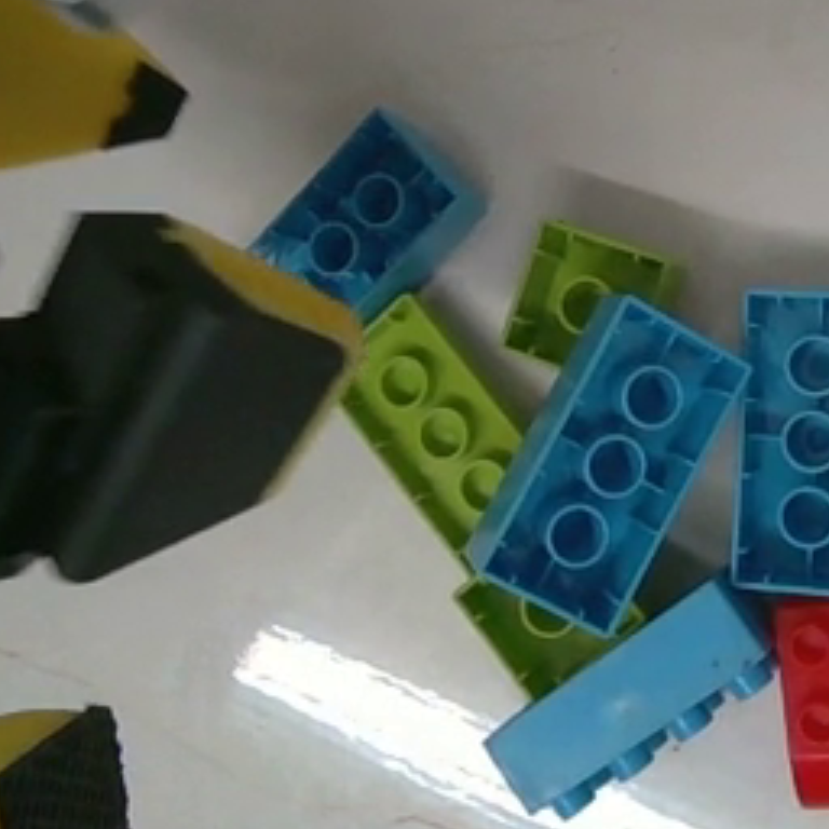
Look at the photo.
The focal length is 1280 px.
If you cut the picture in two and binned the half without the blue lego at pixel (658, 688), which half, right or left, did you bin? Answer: left
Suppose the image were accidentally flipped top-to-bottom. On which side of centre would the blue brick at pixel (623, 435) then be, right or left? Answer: right
